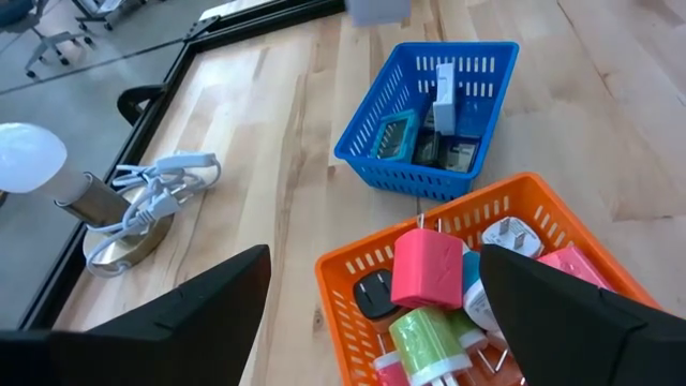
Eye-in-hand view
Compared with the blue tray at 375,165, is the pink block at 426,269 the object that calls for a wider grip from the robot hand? no
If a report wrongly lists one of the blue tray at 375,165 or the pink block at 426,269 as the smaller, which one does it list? the blue tray
